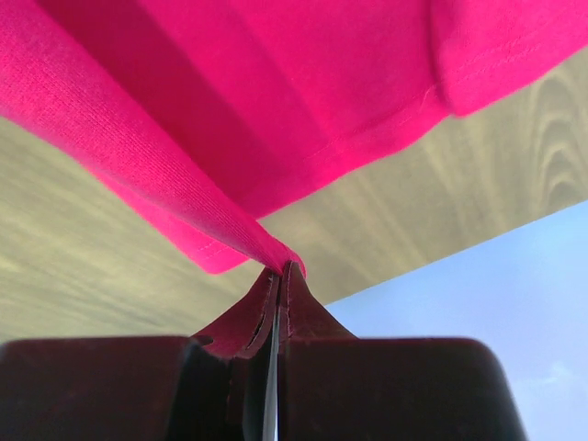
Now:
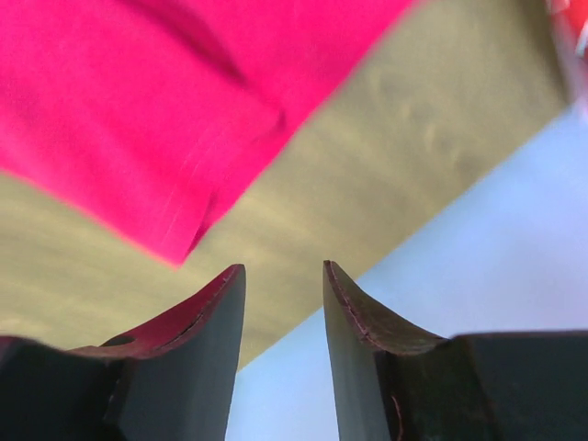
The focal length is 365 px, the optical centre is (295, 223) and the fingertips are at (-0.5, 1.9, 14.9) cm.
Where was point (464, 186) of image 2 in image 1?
[546, 212]
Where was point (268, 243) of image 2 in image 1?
[329, 225]
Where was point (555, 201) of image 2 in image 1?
out of view
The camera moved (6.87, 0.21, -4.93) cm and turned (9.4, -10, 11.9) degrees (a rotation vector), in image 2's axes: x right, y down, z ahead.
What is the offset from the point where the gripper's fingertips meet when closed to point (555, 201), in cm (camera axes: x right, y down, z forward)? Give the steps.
Match in image 1: out of view, so can't triangulate
Depth by eye ≈ 23.5 cm
Right of the camera ≈ 17.0 cm
Down from the camera ≈ -1.4 cm
Offset = (right, down, depth) - fingertips = (17.0, -1.4, 23.5) - (-0.5, 1.9, 14.9) = (17.5, -3.3, 8.6) cm
Would closing now pinch that exact spot? no
